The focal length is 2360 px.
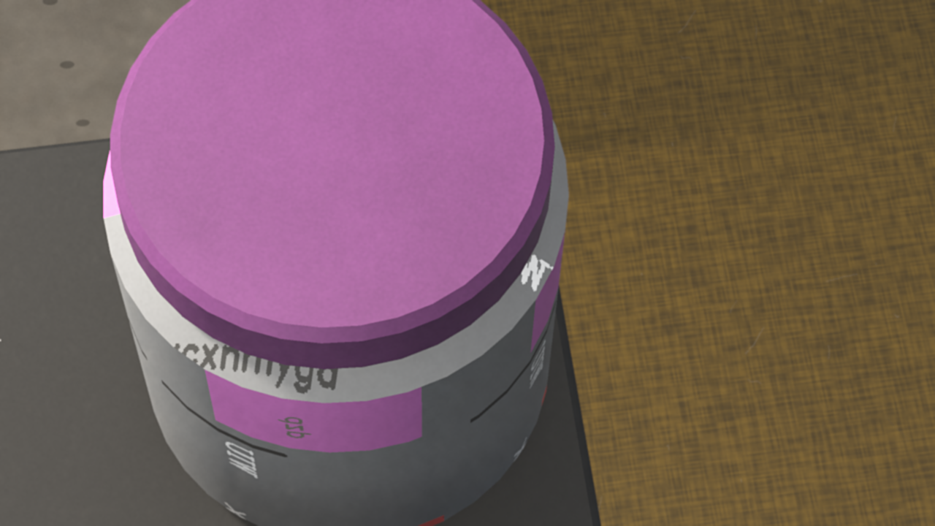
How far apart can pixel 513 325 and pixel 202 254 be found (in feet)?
0.19

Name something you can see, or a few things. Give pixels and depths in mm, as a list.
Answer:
- jar (339, 252): 401 mm

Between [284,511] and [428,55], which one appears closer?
[428,55]

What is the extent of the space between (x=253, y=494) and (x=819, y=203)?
0.84 metres

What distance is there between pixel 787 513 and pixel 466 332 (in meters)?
0.80

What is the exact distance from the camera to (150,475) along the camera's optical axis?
1.608 ft

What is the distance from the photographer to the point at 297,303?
1.303ft

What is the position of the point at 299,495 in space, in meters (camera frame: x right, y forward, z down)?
(-0.032, 0.454, 0.045)

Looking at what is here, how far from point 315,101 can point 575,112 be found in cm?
87.7

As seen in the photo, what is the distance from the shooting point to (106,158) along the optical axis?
1.715 ft

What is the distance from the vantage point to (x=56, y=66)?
1.11 m

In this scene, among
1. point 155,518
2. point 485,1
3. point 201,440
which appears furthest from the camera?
point 485,1

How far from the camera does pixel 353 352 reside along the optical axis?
40.0 cm

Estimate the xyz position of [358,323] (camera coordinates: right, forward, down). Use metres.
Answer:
(-0.018, 0.396, 0.010)

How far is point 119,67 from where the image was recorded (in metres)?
1.12

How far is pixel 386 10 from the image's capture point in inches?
16.64

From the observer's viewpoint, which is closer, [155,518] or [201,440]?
[201,440]

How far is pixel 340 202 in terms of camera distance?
1.331 ft
